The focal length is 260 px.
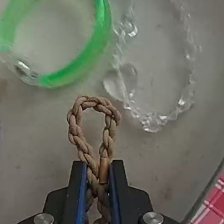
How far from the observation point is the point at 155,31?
13.3 cm

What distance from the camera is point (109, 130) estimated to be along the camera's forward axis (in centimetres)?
12.4

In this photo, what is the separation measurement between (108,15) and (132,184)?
92 mm

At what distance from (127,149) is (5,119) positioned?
86mm

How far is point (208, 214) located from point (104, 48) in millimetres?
107

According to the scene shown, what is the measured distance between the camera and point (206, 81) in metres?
0.12

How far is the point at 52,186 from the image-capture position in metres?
0.15

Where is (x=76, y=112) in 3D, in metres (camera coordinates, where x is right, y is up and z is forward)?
(-0.017, 0.000, 0.126)

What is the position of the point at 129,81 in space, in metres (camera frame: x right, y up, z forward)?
(0.009, 0.016, 0.137)

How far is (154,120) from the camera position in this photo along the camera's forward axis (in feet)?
0.43

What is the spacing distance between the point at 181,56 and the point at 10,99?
0.362 ft

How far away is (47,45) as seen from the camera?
15.7 cm

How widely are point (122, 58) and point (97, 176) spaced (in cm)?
6.4

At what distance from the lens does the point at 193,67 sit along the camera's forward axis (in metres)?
0.13

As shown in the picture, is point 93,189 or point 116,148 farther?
point 116,148

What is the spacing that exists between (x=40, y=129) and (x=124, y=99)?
0.06 m

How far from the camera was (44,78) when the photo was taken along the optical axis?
139mm

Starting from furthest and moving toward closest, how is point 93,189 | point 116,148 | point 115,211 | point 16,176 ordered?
point 16,176 > point 116,148 > point 93,189 > point 115,211

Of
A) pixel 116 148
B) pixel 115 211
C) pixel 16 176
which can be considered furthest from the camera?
pixel 16 176

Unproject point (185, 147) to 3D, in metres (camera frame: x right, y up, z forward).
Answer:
(0.036, -0.018, 0.125)

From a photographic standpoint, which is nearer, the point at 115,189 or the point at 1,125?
the point at 115,189

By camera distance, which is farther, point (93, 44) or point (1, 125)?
point (1, 125)

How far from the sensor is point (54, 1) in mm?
157
